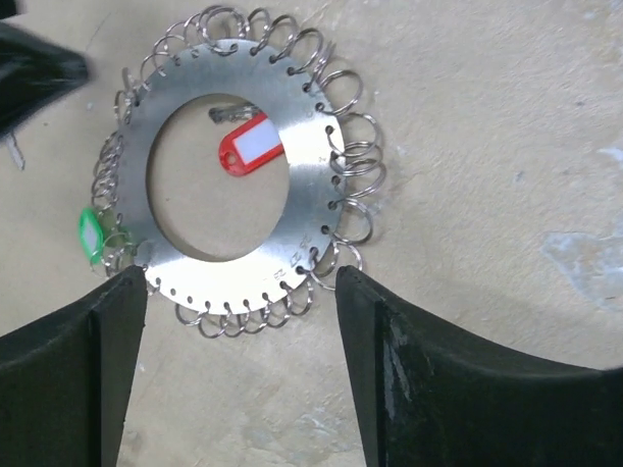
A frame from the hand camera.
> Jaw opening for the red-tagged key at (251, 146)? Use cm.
Probably around 2.2 cm.
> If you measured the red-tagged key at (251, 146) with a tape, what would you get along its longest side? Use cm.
I make the red-tagged key at (251, 146) about 3.4 cm.
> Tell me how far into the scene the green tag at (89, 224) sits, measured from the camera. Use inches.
The green tag at (89, 224) sits about 10.6 in away.
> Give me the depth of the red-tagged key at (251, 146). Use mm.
I'd say 219 mm.
